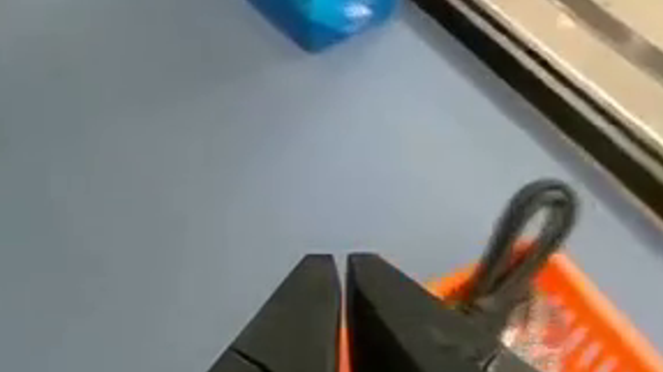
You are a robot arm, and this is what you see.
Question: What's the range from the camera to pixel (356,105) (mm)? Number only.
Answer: 403

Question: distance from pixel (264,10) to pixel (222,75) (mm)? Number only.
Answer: 59

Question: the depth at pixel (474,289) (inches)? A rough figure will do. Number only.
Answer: 11

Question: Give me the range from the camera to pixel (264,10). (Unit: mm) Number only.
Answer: 446

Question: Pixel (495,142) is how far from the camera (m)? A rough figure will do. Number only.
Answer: 0.39

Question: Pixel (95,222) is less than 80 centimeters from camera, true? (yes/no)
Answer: yes

